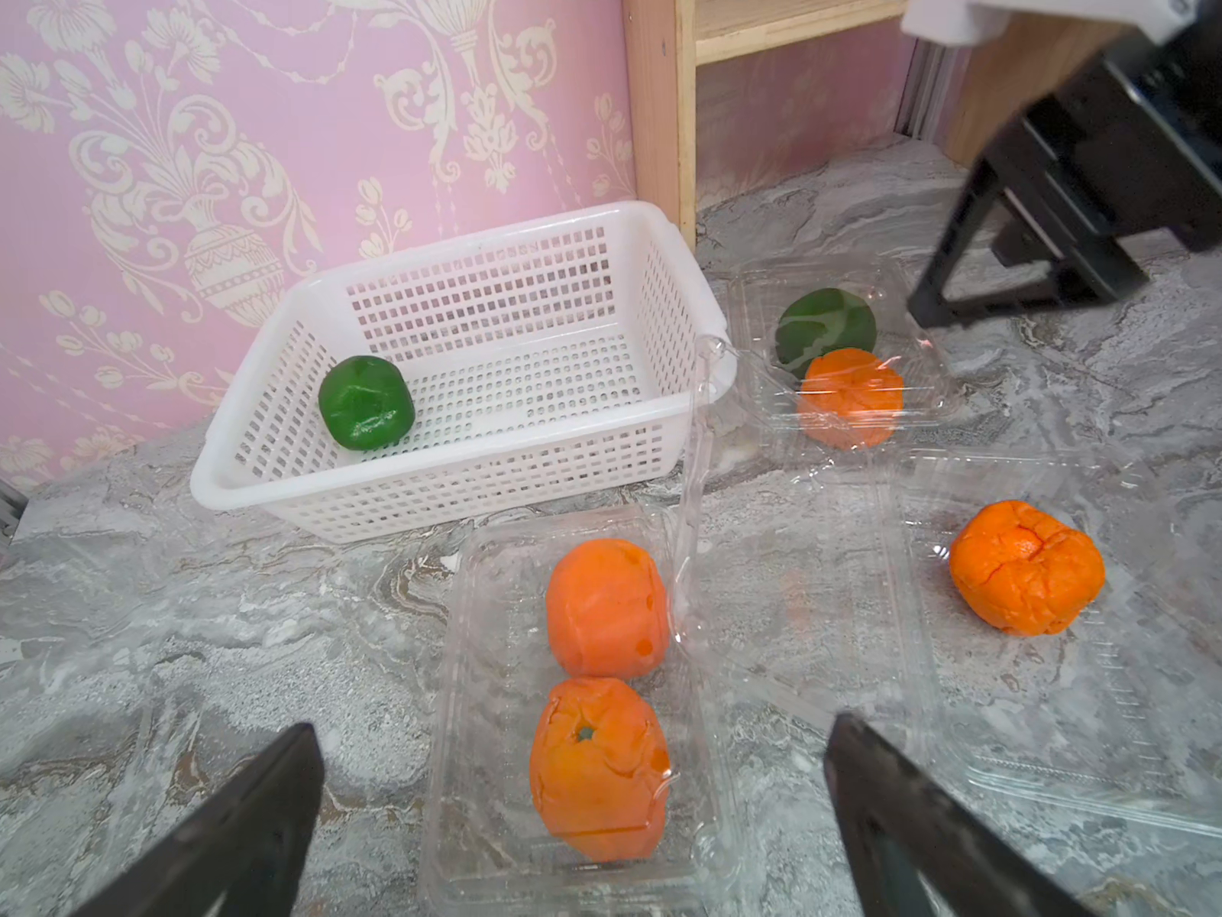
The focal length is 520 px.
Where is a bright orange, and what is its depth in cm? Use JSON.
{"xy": [1026, 568], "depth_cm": 26.0}
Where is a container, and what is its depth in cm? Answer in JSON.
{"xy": [538, 322], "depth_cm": 51.7}
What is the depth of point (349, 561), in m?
0.40
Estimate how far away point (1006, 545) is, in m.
0.27
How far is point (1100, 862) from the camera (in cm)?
22.1
